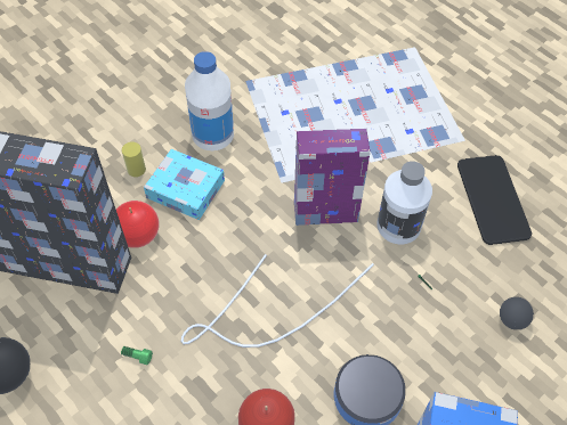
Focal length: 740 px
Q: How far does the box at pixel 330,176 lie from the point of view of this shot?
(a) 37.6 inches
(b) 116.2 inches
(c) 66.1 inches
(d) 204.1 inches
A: a
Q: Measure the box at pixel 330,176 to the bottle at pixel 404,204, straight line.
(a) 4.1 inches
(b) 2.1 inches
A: a
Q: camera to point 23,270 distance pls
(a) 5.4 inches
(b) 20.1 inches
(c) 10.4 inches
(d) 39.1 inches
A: d
